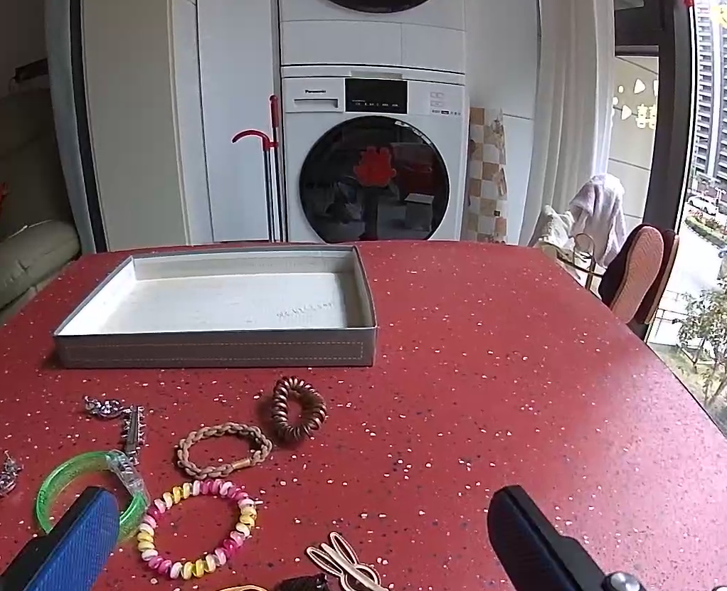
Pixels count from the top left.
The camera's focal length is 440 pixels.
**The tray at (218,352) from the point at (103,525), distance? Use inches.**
10.6

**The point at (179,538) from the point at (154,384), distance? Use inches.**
6.3

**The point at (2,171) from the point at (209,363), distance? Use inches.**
61.2

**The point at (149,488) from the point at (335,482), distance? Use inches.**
4.6

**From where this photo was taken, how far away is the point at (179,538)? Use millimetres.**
199

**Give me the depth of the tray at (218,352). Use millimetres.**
345

